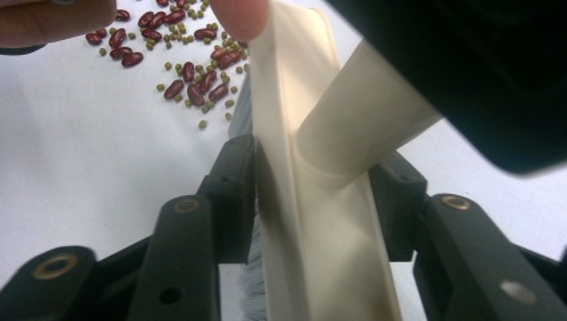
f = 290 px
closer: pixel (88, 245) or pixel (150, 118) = pixel (88, 245)
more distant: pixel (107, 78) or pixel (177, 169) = pixel (107, 78)
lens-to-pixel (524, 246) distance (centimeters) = 14.8
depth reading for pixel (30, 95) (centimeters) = 20.2
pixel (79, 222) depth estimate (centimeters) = 16.7
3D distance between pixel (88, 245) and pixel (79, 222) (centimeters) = 1.6
